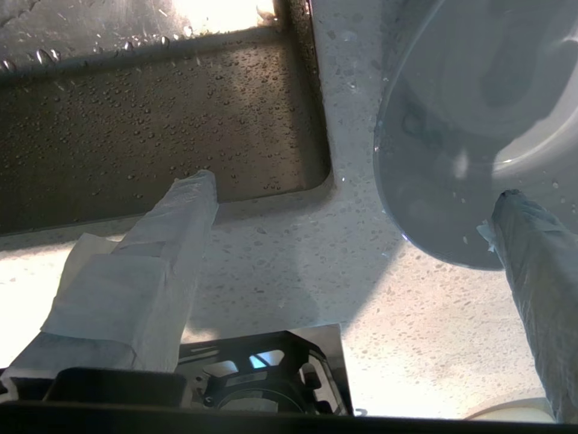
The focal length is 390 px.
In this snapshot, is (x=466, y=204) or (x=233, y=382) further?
(x=233, y=382)

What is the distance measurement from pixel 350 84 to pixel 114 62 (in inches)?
10.99

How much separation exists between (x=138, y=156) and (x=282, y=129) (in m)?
0.094

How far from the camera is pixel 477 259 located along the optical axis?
5.71 inches

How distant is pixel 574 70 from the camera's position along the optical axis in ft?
0.474

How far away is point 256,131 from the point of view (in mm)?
249

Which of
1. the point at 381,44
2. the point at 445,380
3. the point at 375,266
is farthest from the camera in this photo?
the point at 445,380

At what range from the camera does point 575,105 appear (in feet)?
0.494

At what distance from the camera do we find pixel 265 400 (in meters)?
0.358

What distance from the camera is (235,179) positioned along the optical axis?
0.722 feet

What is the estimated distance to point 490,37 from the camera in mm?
143

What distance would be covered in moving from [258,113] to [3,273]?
0.564ft

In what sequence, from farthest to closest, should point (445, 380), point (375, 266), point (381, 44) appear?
point (445, 380) → point (375, 266) → point (381, 44)

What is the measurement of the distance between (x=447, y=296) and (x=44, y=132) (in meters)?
0.306

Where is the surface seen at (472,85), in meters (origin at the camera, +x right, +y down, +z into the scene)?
(0.075, -0.054, 0.154)

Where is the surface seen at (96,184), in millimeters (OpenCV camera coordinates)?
(-115, -19, 243)

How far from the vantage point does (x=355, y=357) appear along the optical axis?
0.283 meters

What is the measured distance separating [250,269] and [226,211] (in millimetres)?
39

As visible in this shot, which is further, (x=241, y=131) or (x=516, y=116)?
(x=241, y=131)

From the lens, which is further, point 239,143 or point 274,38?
point 274,38

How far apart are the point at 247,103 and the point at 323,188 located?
0.372 feet

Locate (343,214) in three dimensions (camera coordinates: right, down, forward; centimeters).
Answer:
(2.8, -0.1, 19.9)

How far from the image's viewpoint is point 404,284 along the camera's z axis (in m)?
0.233
